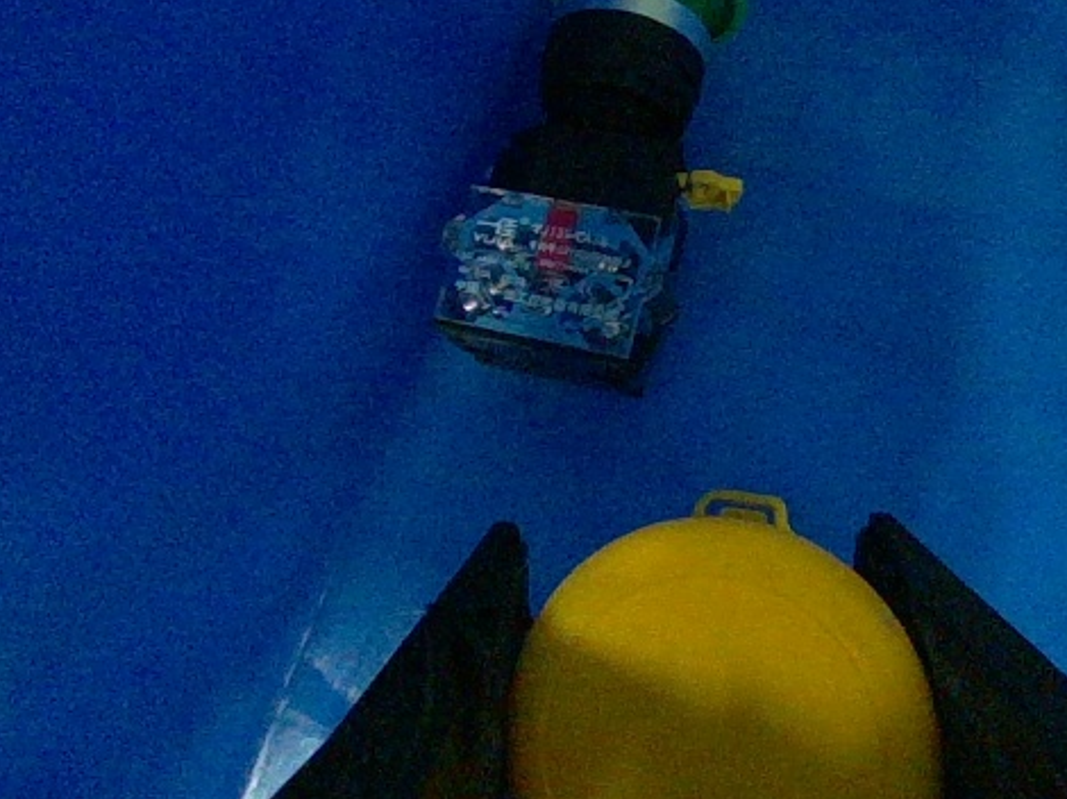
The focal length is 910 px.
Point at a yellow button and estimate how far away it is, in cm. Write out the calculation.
Position in the image: (727, 700)
Edges: (511, 684), (929, 684)
Apparent size = 929 - 511 = 418 px
Physical size ≈ 3.6 cm
Distance from the camera = focal length * physical size / apparent size = 910 * 3.6 / 418 = 7.8 cm
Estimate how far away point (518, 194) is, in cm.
15.2
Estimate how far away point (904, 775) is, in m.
0.07
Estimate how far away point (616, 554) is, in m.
0.08
